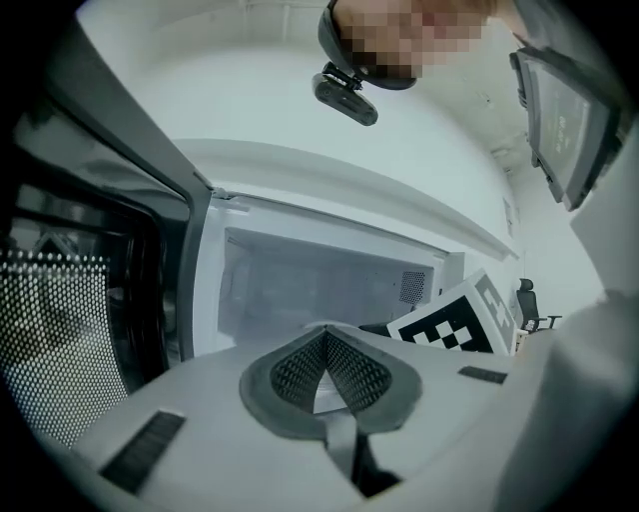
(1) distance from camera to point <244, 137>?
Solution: 21.7 inches
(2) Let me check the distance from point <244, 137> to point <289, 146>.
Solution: 8.8 inches
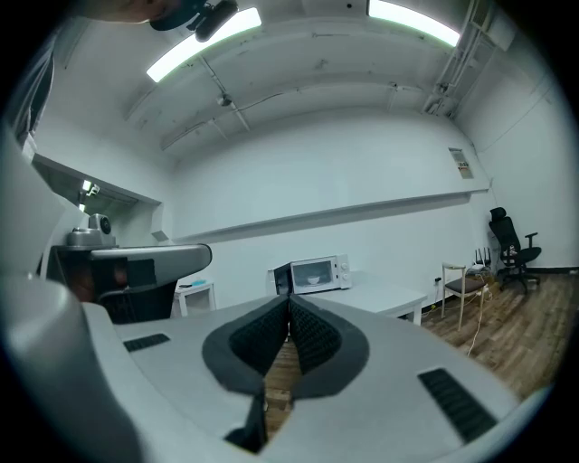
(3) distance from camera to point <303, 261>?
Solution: 36.0 inches
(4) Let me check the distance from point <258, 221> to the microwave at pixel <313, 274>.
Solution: 35.2 inches
